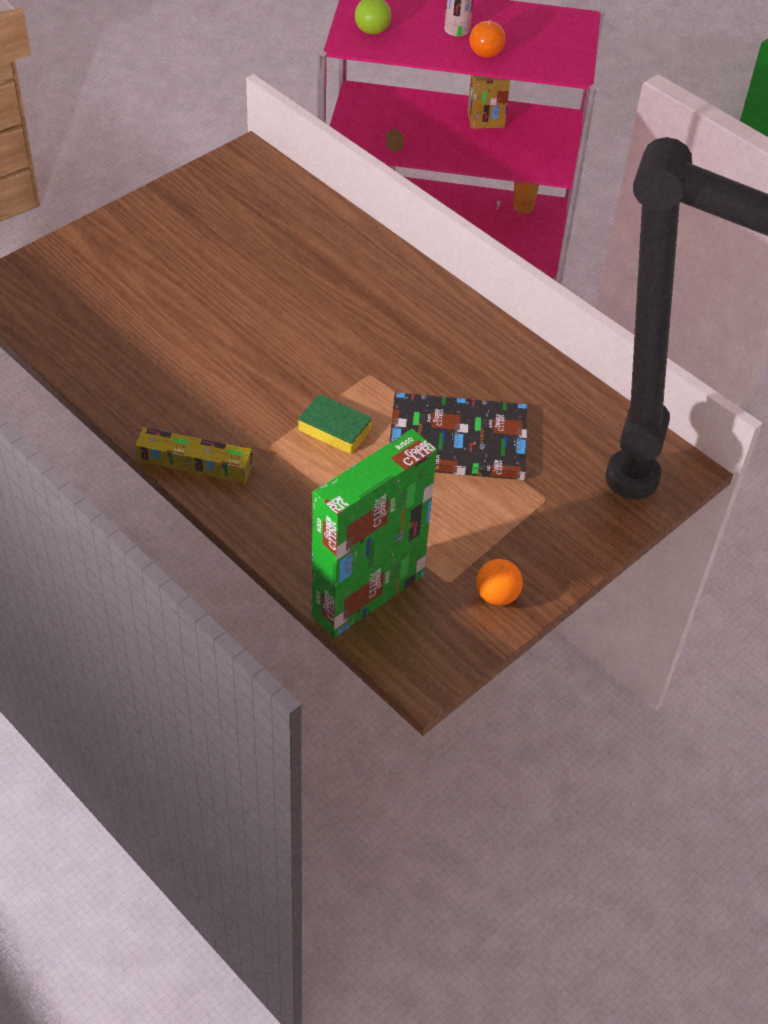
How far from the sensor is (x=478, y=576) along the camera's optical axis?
2316 mm

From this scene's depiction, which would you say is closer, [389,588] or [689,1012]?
[389,588]

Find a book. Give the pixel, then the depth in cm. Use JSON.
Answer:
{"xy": [466, 433], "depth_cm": 254.8}

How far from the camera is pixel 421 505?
221.0cm

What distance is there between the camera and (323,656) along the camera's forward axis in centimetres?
318.9

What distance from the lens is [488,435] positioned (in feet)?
8.356

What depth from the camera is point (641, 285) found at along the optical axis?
7.138 ft

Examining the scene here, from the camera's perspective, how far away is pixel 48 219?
4086mm

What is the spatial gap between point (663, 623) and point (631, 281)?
1163 mm

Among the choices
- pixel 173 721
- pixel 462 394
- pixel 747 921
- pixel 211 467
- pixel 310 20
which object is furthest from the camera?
pixel 310 20

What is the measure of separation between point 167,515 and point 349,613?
1.251 meters

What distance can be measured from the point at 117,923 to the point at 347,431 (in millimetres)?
1062

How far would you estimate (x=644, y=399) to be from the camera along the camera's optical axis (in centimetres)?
233.7

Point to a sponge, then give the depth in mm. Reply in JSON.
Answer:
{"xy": [335, 423], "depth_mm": 2534}

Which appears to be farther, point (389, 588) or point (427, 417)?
point (427, 417)

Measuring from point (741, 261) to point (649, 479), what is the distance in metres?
1.168

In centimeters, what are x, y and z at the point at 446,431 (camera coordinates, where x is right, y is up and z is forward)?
(11.0, 14.2, 254.9)

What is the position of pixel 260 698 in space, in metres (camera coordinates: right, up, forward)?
(-0.156, -0.236, 1.836)

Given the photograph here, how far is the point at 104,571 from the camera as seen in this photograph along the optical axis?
2037mm
